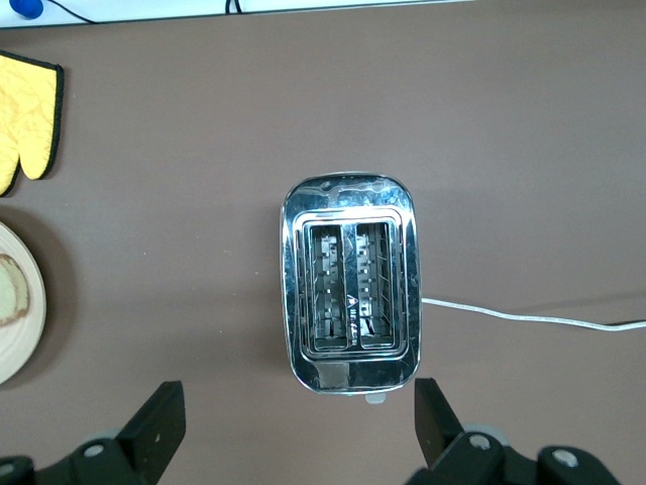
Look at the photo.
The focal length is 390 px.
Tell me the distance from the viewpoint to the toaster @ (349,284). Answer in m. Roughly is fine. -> roughly 0.44 m
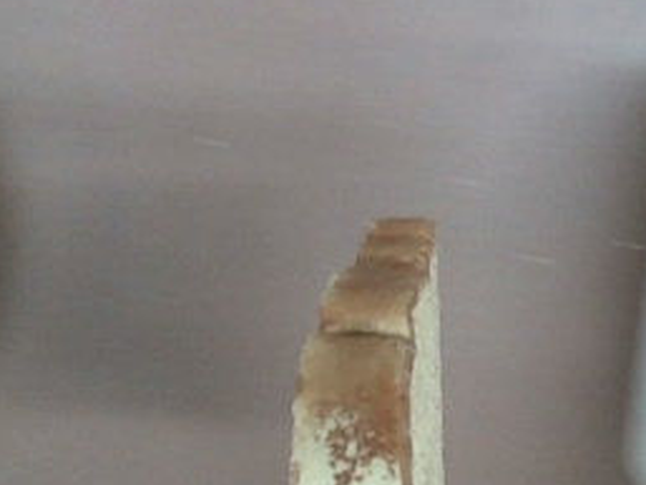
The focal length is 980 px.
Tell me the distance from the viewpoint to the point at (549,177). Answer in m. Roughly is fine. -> roughly 0.50 m
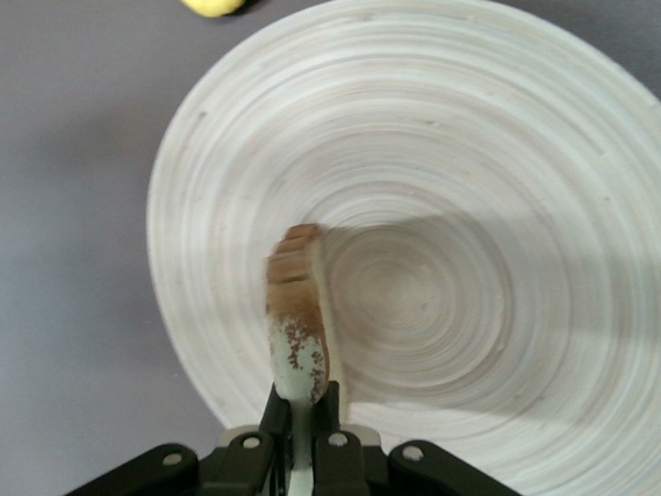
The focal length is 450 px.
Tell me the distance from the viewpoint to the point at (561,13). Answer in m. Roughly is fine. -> roughly 0.18 m
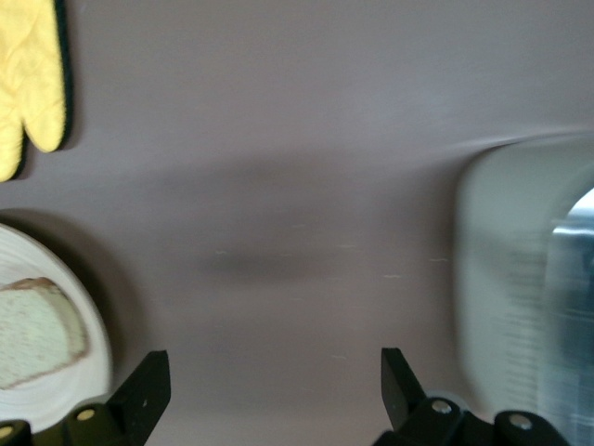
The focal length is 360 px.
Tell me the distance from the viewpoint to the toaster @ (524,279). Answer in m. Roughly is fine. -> roughly 0.21 m
